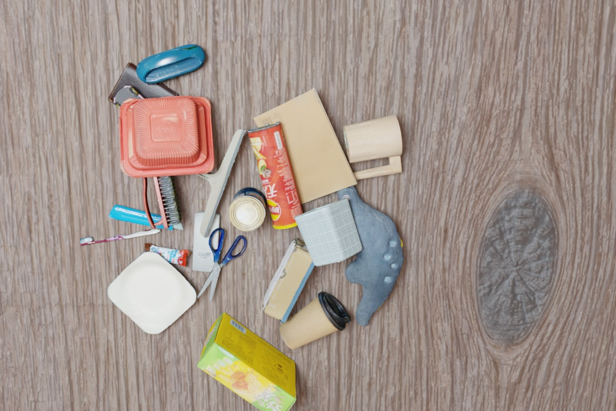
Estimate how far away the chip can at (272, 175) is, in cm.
108.3
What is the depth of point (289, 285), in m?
1.10
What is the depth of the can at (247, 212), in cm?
108.9
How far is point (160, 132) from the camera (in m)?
0.99
